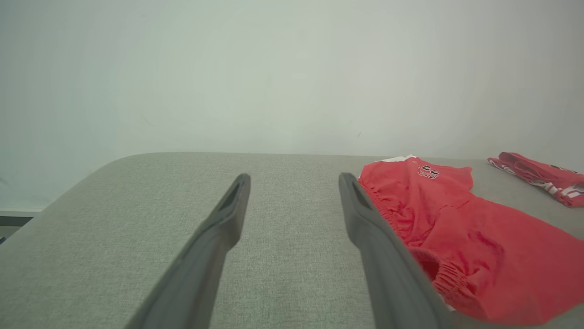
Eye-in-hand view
Operator: Which one is closer to the lens, the waistband located at (442, 270) or the surface at (167, 41), in this image?
Robot: The waistband located at (442, 270)
Operator: Which one is closer to the lens, the surface at (460, 220) or the surface at (435, 49), in this image?
Robot: The surface at (460, 220)
Operator: Which one is closer to the lens, the surface at (421, 148) or the surface at (238, 160), in this image?
Robot: The surface at (238, 160)
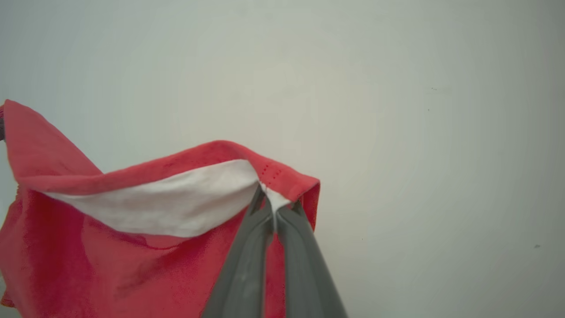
Operator: Which one is closer to the lens, the surface at (489, 191) or the surface at (380, 232), in this image?
Robot: The surface at (489, 191)
Operator: Which one is closer to the lens, the surface at (433, 119) or the surface at (335, 248), in this image?
Robot: The surface at (433, 119)
